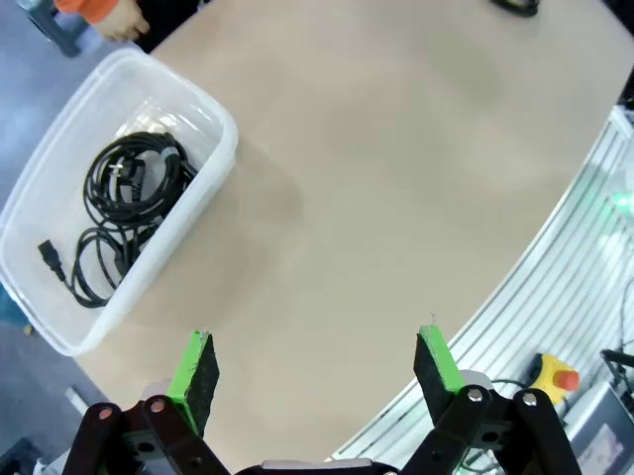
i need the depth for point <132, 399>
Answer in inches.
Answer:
Seen from the camera, point <132, 399> lies at a depth of 17.2 inches.
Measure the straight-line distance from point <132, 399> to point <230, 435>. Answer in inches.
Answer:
The vector from point <132, 399> to point <230, 435> has a length of 6.0 inches.
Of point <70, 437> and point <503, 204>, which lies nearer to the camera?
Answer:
Weighing point <70, 437> against point <503, 204> for camera distance, the nearer is point <503, 204>.
